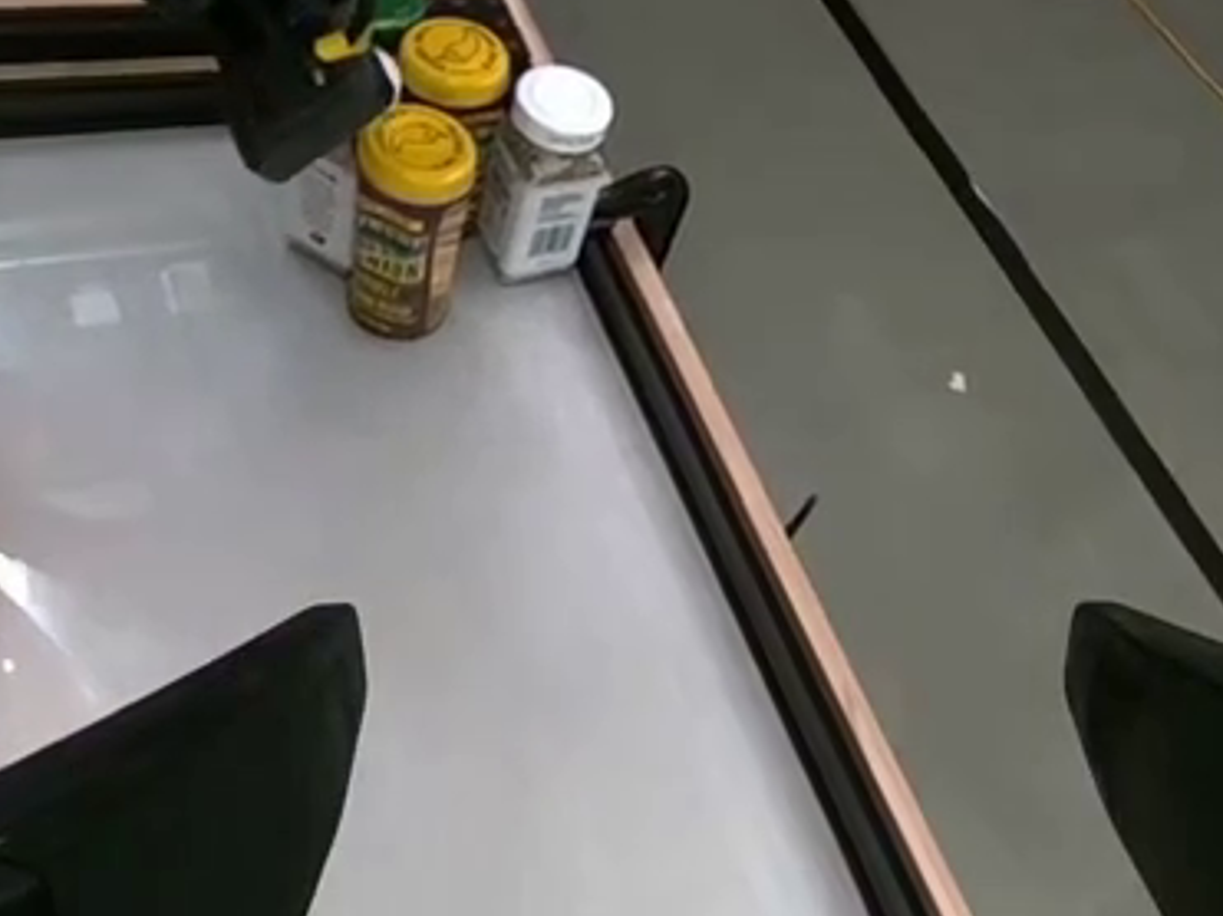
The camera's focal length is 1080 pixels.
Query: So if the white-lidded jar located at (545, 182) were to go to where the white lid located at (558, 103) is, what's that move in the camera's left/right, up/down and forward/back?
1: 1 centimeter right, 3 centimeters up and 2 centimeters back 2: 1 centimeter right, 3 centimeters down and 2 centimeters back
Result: 1
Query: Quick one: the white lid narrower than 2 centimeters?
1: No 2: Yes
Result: 1
